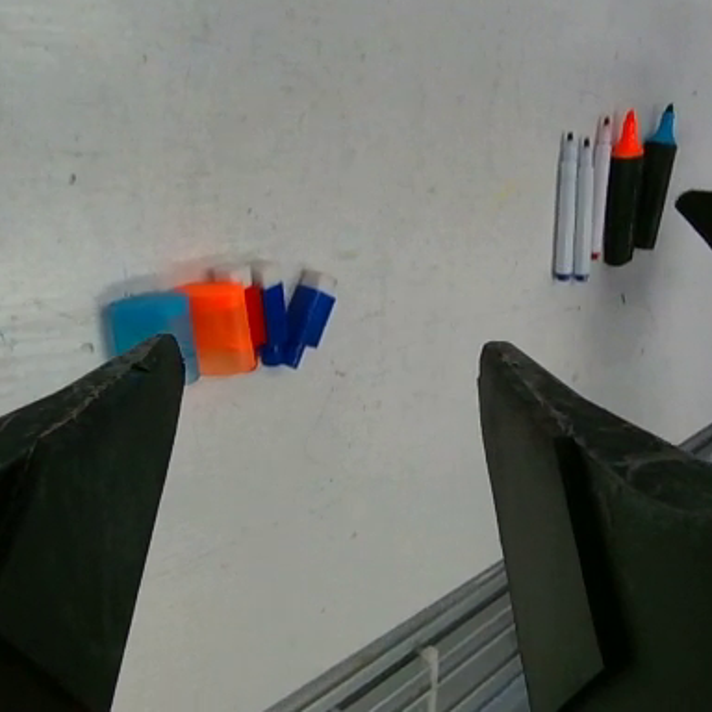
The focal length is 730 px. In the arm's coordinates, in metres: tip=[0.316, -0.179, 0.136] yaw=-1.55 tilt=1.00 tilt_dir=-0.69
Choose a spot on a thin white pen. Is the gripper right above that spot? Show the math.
Thin white pen: pixel (566, 169)
Spot straight below the gripper: (73, 274)
Offset right in the picture ~ 0.291 m
Offset up in the picture ~ 0.023 m
Picture right, in the arm's axes = (cos(yaw), sin(yaw)) = (cos(-1.55), sin(-1.55)) = (0.021, -1.000)
Picture up, in the arm's axes = (-sin(yaw), cos(yaw)) = (1.000, 0.021)
Move = offset right * picture right + offset up * picture up = 0.291 * (0.021, -1.000) + 0.023 * (1.000, 0.021) = (0.029, -0.291) m
Target = tip + move = (0.316, -0.179) + (0.029, -0.291) = (0.345, -0.470) m
Distance to move = sqrt(0.029**2 + (-0.291)**2) = 0.292 m
Lined up (within 0.02 m)? 0.292 >= 0.02, so no
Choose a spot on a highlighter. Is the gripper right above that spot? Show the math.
Highlighter: pixel (623, 184)
Spot straight below the gripper: (73, 274)
Offset right in the picture ~ 0.347 m
Offset up in the picture ~ 0.012 m
Picture right, in the arm's axes = (cos(yaw), sin(yaw)) = (cos(-1.55), sin(-1.55)) = (0.021, -1.000)
Picture up, in the arm's axes = (-sin(yaw), cos(yaw)) = (1.000, 0.021)
Move = offset right * picture right + offset up * picture up = 0.347 * (0.021, -1.000) + 0.012 * (1.000, 0.021) = (0.019, -0.347) m
Target = tip + move = (0.316, -0.179) + (0.019, -0.347) = (0.335, -0.526) m
Distance to move = sqrt(0.019**2 + (-0.347)**2) = 0.348 m
Lined up (within 0.02 m)? 0.348 >= 0.02, so no
